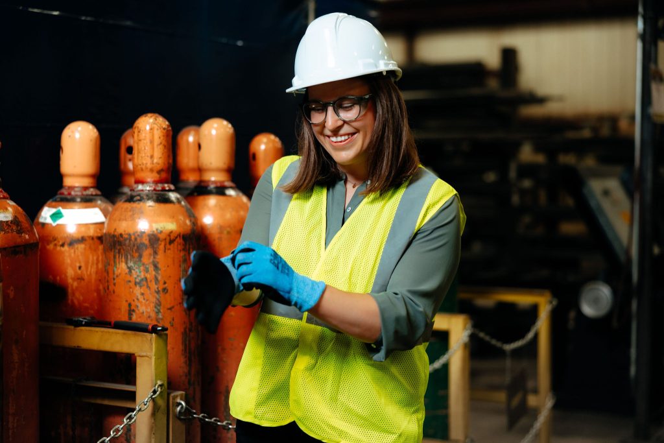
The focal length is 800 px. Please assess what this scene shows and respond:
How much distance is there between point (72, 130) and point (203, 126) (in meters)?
0.46

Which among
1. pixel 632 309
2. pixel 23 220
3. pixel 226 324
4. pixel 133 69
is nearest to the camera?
pixel 23 220

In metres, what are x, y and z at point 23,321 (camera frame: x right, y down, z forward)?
(-0.87, 0.28, 2.24)

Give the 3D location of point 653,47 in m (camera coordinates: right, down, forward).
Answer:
(1.98, -1.07, 4.90)

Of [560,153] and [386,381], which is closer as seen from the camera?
[386,381]

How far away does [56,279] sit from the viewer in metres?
2.53

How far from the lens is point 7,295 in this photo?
2.17 m

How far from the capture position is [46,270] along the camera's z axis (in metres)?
2.54

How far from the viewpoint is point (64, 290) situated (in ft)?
8.33

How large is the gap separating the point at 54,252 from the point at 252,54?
76.0 inches

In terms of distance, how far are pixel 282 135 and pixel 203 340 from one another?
6.05ft

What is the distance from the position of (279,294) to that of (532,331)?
9.96ft

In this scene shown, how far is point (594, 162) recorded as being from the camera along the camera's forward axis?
27.7 ft

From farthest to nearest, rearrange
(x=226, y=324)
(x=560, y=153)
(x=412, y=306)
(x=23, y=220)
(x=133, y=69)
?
(x=560, y=153) > (x=133, y=69) > (x=226, y=324) > (x=23, y=220) > (x=412, y=306)

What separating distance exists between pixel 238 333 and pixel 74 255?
607mm

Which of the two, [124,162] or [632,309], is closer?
[124,162]

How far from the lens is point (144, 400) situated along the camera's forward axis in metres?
2.17

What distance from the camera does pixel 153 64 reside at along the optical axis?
3572mm

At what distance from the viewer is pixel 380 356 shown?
167cm

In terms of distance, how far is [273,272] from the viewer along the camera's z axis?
5.23 feet

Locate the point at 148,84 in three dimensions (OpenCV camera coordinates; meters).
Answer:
(-0.82, -0.61, 3.56)

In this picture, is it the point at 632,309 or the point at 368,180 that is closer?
the point at 368,180

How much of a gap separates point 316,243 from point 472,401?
4.78 meters
